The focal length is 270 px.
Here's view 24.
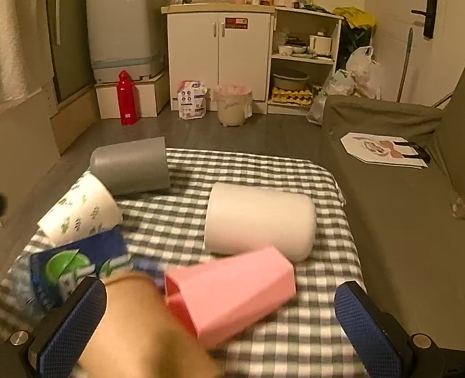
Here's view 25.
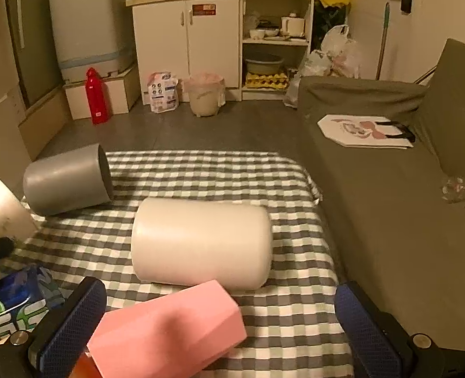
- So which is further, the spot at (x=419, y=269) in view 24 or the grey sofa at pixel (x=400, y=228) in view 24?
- The grey sofa at pixel (x=400, y=228) in view 24.
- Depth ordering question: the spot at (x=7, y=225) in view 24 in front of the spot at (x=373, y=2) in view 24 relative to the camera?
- Yes.
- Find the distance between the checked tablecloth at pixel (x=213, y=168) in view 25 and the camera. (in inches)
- Around 14.3in.
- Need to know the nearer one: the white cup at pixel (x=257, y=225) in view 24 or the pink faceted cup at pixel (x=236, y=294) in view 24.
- The pink faceted cup.
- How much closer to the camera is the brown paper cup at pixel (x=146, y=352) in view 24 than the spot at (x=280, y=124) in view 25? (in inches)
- 58.7in.
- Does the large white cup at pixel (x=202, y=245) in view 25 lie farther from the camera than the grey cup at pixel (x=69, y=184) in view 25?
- No.
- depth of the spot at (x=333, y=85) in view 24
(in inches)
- Around 68.8in.
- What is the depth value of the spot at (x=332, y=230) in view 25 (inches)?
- Around 27.6in.
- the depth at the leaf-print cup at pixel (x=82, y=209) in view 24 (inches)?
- Around 10.0in.
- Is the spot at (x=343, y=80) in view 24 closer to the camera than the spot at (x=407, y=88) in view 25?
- No.
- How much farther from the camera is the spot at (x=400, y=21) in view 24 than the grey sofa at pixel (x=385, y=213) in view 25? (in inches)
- 26.7in.
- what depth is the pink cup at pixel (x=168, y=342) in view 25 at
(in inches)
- Around 5.4in.
